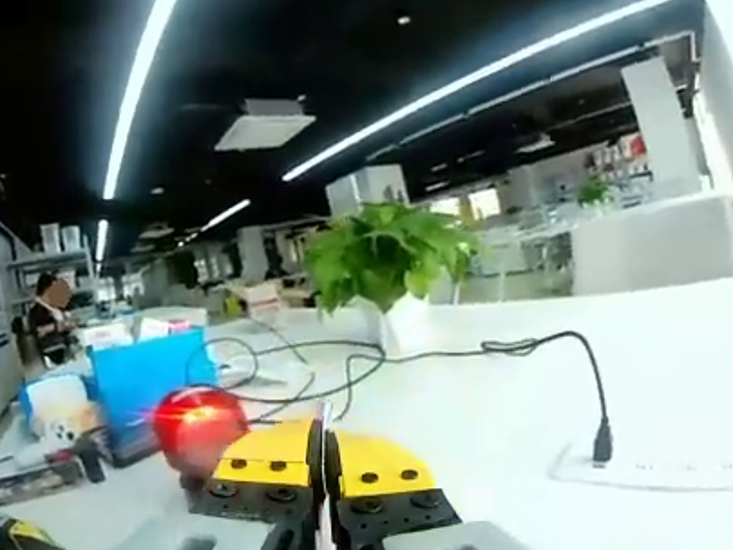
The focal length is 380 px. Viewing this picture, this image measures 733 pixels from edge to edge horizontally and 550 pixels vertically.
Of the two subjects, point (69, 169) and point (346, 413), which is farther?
point (69, 169)

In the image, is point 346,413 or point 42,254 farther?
point 42,254

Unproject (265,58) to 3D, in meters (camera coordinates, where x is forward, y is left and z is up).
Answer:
(2.804, 0.847, 1.829)

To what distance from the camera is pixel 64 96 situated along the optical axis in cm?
226.7

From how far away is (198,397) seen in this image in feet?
1.012

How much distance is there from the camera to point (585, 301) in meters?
0.740

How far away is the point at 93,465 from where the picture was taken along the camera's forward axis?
355mm

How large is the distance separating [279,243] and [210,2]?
12.492ft

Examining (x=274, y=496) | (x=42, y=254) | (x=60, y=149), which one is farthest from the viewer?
(x=42, y=254)

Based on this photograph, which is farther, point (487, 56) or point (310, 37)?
point (487, 56)

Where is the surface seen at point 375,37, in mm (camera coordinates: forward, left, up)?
(2775, -104, 1984)

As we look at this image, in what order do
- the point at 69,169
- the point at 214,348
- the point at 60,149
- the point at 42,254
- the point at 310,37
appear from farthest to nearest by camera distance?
the point at 42,254 > the point at 69,169 > the point at 60,149 > the point at 310,37 > the point at 214,348

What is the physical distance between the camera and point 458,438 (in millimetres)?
385

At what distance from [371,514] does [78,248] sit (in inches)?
235.38

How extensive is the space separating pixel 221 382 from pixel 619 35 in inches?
188.24

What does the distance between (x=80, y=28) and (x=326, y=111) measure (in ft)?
9.198

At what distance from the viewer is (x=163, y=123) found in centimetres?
339.1

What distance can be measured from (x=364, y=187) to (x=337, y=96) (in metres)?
1.860

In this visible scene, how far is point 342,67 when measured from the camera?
10.457 feet

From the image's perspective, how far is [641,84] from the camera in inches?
137.46

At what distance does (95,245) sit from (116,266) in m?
0.527

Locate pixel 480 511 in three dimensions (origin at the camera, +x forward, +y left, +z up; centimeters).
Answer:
(25.9, -9.4, -19.3)

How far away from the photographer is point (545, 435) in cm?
33.8
